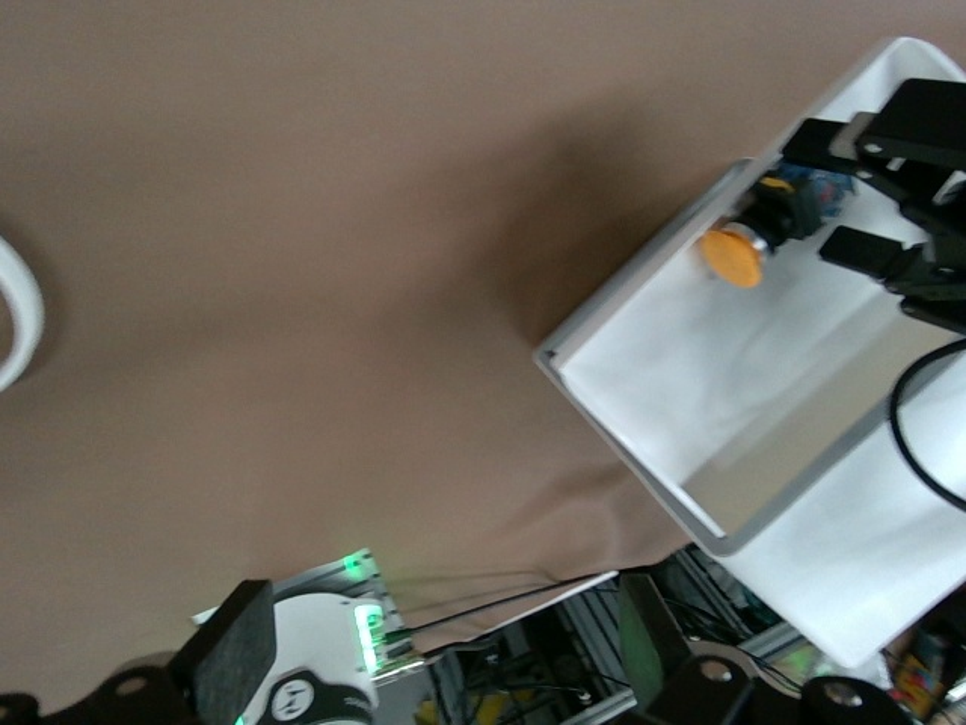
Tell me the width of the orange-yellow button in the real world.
49 mm
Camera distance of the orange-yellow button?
390 mm
